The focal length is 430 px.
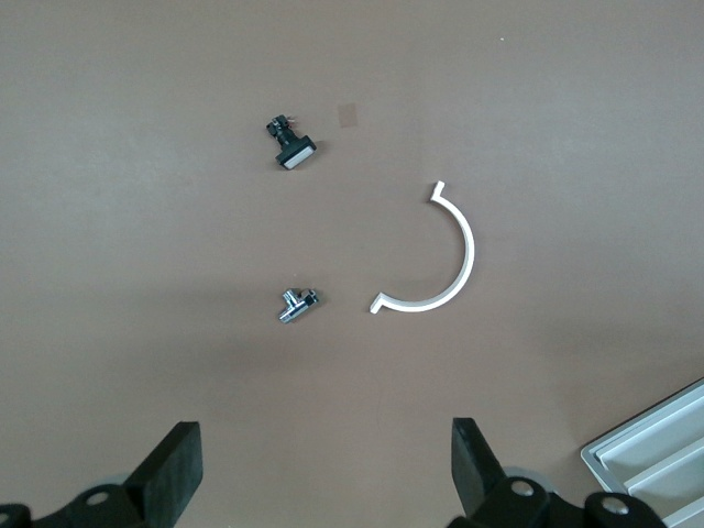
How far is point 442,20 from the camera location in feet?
1.744

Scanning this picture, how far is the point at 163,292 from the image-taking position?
0.601m

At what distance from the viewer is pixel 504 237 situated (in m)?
0.567

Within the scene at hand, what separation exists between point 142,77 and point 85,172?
5.97 inches

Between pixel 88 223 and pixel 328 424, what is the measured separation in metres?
0.442

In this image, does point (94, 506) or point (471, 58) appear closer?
point (94, 506)

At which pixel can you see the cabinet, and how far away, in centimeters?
(660, 457), 56.6 centimeters

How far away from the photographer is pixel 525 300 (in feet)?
1.896

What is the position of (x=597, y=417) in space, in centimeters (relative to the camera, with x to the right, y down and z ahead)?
(34.2, 21.0, 59.7)

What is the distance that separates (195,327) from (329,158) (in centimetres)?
30.3

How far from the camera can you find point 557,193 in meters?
0.555

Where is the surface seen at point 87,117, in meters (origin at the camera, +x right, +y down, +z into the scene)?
(-0.362, -0.205, 0.570)

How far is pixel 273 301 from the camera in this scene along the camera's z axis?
59.5 cm

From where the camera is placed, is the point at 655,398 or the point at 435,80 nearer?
the point at 435,80

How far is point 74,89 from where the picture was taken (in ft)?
1.856

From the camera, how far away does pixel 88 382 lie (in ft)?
2.057

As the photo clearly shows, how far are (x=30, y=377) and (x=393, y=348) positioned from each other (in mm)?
542

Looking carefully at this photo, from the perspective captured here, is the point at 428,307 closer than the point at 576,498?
Yes
